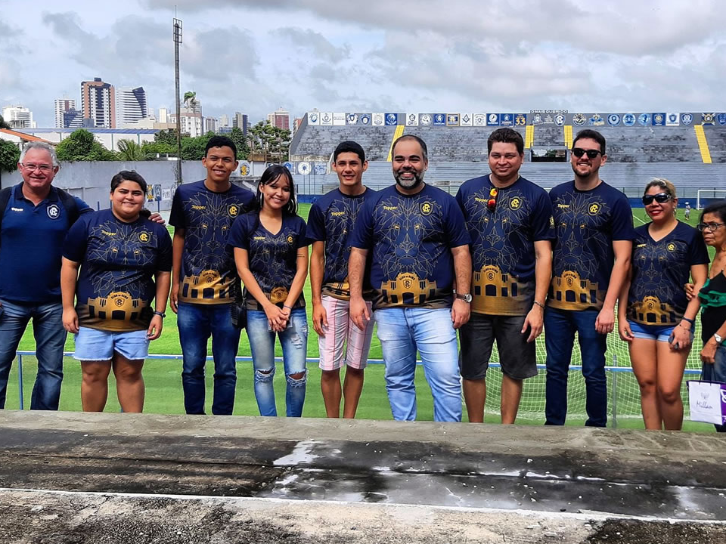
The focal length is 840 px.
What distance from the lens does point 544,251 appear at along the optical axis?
16.6 ft

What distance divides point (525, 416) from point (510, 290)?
2761mm

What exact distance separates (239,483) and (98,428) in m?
1.26

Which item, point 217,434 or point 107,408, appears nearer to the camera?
point 217,434

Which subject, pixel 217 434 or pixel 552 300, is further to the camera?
pixel 552 300

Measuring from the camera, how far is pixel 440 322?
4.93 metres

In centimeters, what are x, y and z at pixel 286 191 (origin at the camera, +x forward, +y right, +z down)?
(543, -50, -52)

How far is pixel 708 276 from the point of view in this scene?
538 cm

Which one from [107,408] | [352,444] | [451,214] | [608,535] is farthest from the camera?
[107,408]

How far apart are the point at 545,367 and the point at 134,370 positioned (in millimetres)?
2966

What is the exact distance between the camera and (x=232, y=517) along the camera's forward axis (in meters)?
3.19

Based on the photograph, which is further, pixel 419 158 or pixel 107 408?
pixel 107 408

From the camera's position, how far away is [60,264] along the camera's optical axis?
217 inches

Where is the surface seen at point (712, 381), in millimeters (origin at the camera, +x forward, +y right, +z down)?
(5370, 2238, 704)

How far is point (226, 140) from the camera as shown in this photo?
562cm

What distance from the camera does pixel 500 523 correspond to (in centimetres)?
316

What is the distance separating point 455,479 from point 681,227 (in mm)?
2642

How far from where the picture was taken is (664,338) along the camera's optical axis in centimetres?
524

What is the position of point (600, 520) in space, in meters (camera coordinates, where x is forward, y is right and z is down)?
(3.17, 0.90, 0.94)

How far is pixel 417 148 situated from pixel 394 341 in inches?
45.8

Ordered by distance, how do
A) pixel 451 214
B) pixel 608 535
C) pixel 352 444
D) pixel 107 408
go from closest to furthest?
pixel 608 535, pixel 352 444, pixel 451 214, pixel 107 408

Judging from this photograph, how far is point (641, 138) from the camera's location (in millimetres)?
71848

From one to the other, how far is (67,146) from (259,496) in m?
73.3
